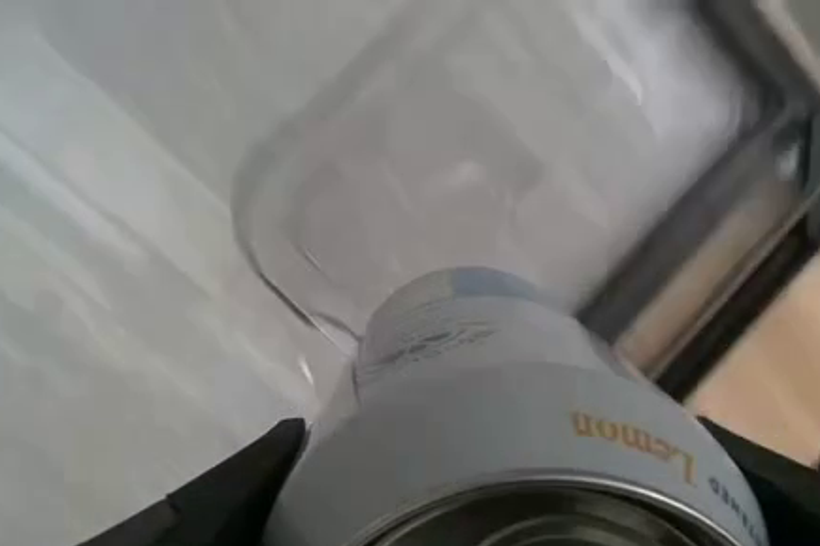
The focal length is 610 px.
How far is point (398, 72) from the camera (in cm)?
30.7
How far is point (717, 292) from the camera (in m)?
0.352
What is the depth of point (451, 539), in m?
0.066
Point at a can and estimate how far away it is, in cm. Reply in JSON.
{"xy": [515, 535], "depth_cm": 6.7}
